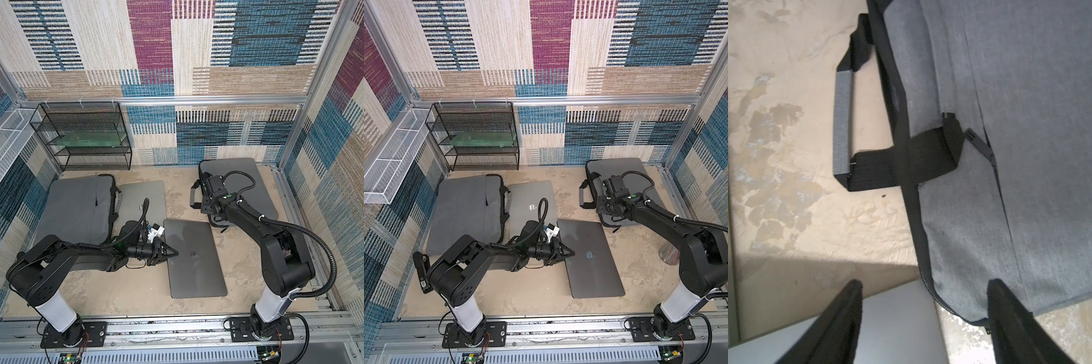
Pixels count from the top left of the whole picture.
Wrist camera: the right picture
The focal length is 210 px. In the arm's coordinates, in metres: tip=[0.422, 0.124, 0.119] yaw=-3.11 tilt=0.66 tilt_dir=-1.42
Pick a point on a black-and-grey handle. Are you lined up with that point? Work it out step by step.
Black-and-grey handle: pixel (842, 119)
Going straight down, the gripper lands at: (935, 261)
Gap right in the picture ≈ -0.095 m
Gap up in the picture ≈ 0.126 m
Picture right, in the arm's axes = (cos(yaw), sin(yaw)) = (cos(-3.11), sin(-3.11)) = (-1.000, -0.032)
Picture up, in the arm's axes = (-sin(yaw), cos(yaw)) = (0.032, -1.000)
Move = gap right × picture right + gap up × picture up = -0.095 × (-1.000, -0.032) + 0.126 × (0.032, -1.000) = (0.099, -0.123) m
New position = tip + move = (0.422, 0.124) + (0.099, -0.123) = (0.521, 0.001) m
Length of the move = √(0.099² + (-0.123)²) = 0.158 m
Lined up (within 0.02 m)? 0.158 ≥ 0.02, so no
